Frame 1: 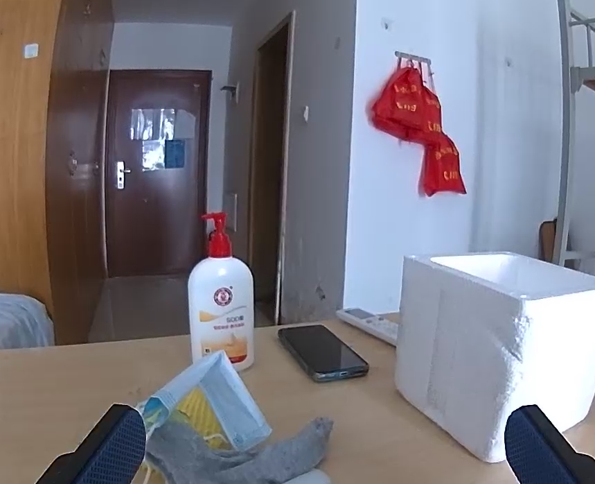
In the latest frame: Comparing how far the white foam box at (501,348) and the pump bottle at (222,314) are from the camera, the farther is the pump bottle.
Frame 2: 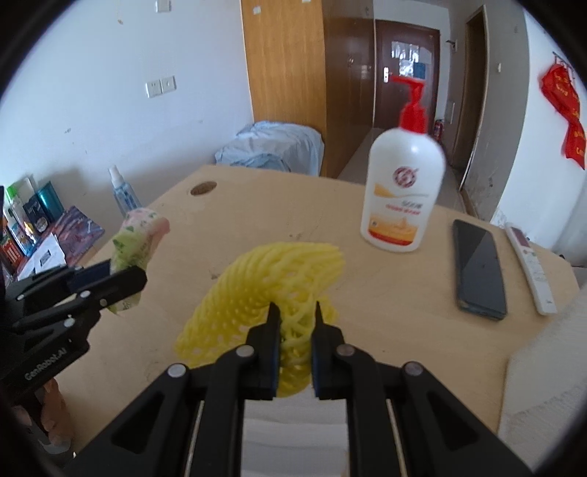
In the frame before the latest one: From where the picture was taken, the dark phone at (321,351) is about 55.9 cm away.
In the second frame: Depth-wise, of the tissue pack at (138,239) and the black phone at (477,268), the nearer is the tissue pack.
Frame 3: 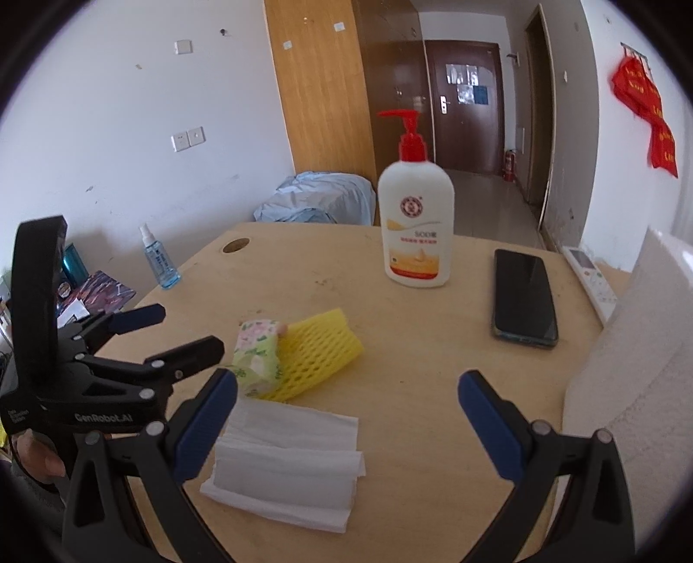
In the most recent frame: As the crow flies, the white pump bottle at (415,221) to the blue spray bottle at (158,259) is 41.8 cm.
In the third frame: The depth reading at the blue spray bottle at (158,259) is 37.7 cm.
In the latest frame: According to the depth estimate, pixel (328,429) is 19.0 cm from the camera.
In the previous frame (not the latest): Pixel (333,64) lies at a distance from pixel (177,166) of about 122.5 cm.
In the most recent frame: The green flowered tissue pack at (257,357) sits 20.6 cm from the camera.
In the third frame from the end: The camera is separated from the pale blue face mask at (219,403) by 36.1 cm.
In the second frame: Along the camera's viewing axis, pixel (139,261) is 13.0 cm out.
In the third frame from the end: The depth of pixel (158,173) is 399.5 cm.
